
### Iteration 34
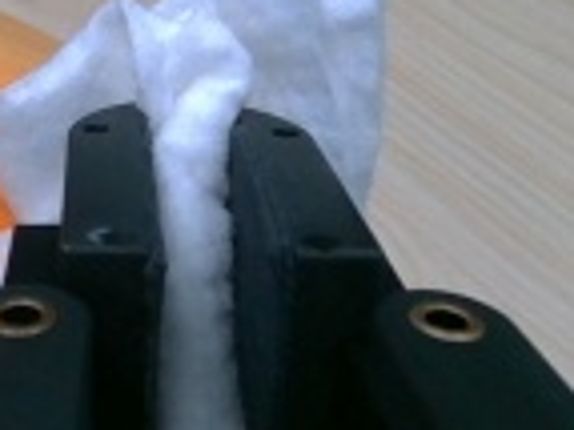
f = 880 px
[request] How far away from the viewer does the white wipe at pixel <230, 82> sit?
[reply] about 0.11 m

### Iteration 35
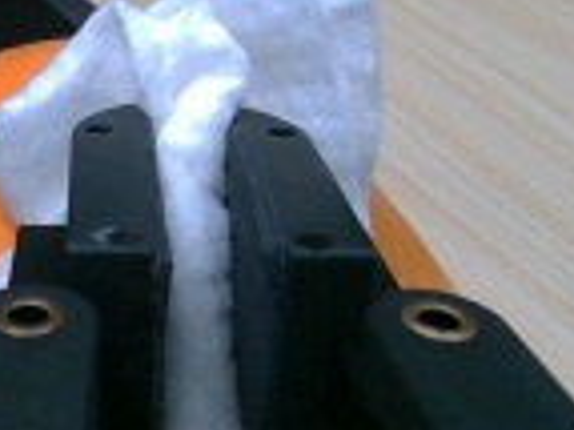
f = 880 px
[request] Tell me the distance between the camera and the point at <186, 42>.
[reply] about 0.11 m
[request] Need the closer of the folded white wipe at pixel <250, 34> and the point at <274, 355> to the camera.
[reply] the point at <274, 355>

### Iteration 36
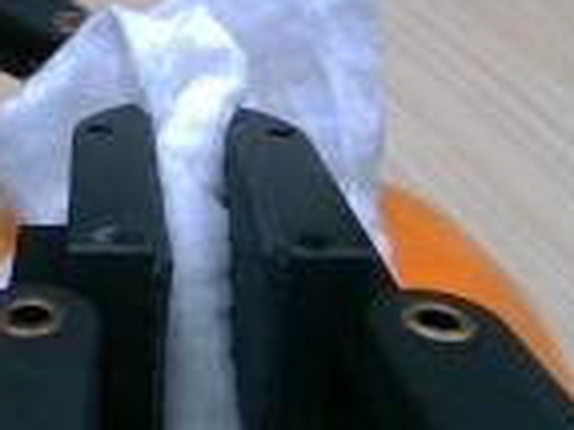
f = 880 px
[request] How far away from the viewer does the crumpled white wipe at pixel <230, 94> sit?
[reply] about 0.11 m

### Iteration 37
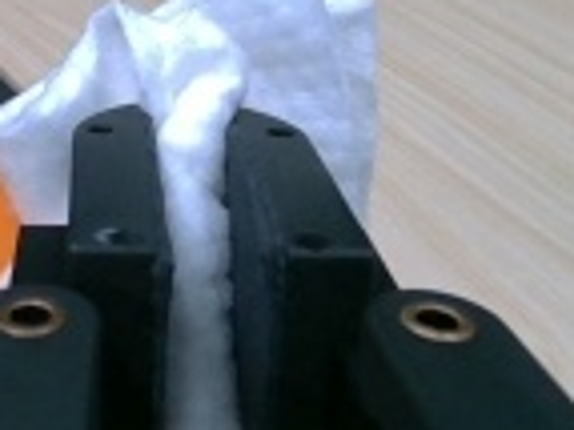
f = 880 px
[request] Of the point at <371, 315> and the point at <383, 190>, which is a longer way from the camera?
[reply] the point at <383, 190>
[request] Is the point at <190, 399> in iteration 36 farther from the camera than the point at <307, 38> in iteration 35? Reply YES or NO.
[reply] NO
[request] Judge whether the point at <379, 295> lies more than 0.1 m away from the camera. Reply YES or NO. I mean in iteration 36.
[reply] NO
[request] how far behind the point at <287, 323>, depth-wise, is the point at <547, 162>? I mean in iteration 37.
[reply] about 0.25 m
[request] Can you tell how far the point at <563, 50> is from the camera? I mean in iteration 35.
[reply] about 0.39 m
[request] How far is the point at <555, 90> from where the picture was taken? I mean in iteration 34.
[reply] about 0.32 m
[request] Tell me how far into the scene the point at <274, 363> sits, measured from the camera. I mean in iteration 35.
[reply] about 0.08 m
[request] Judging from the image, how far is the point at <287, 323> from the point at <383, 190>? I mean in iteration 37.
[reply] about 0.24 m
